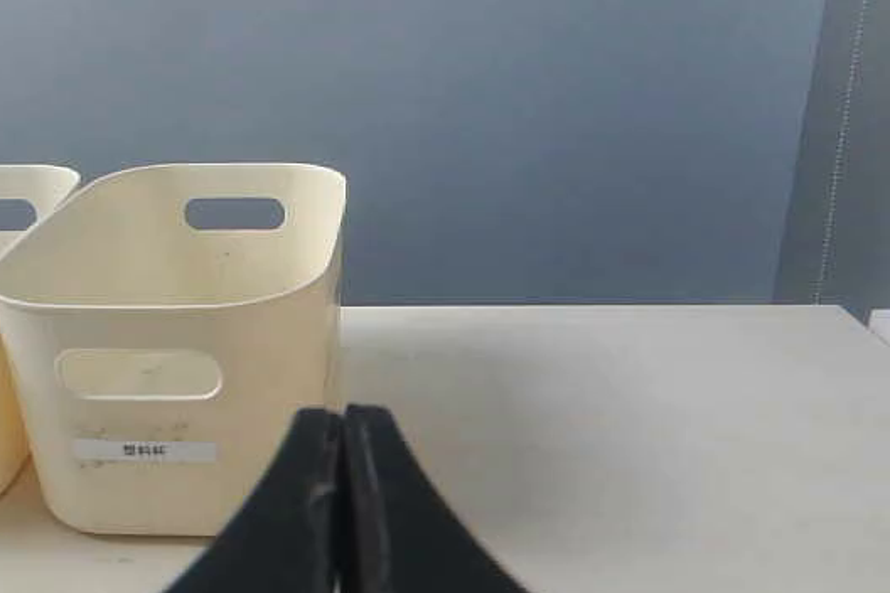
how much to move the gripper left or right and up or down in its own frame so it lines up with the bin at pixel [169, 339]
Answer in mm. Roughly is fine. 79 millimeters left / 104 millimeters down.
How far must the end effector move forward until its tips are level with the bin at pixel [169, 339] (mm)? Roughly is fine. 245 millimeters.
